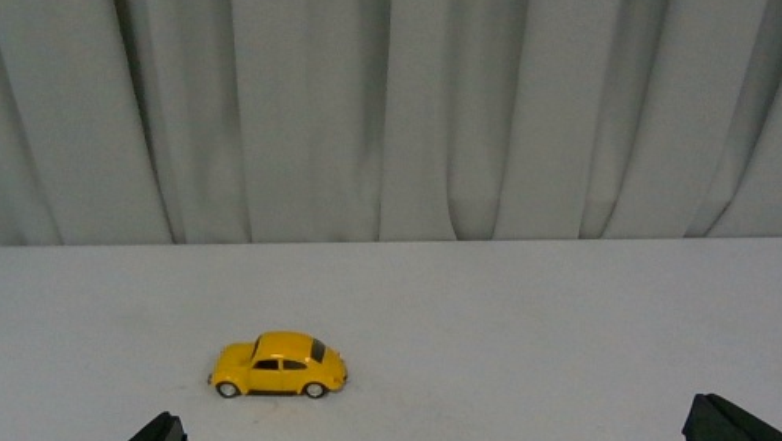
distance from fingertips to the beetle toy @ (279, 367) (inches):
14.4
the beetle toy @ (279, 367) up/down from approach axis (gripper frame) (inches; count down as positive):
8.6
